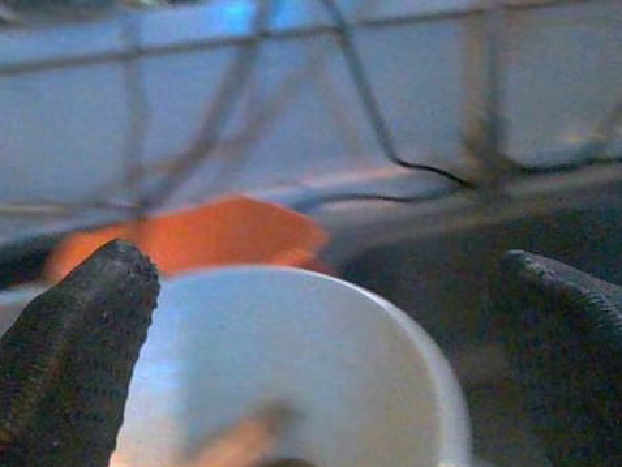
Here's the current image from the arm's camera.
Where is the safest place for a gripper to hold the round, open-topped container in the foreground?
By its rim

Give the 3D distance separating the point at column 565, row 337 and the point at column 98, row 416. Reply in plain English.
About 7 centimeters, straight-line.

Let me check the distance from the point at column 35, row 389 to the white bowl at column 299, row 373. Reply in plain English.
~18 centimeters

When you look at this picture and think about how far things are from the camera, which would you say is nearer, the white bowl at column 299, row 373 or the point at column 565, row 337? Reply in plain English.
It's the point at column 565, row 337.

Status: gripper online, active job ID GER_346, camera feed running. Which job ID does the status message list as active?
The active job ID is GER_346.

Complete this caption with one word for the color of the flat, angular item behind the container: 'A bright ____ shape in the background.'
Orange

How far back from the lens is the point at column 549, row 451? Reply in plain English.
Somewhere near 8 centimeters.

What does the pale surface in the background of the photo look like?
It is a pale bluish-grey surface with dark, cable-like lines across it.

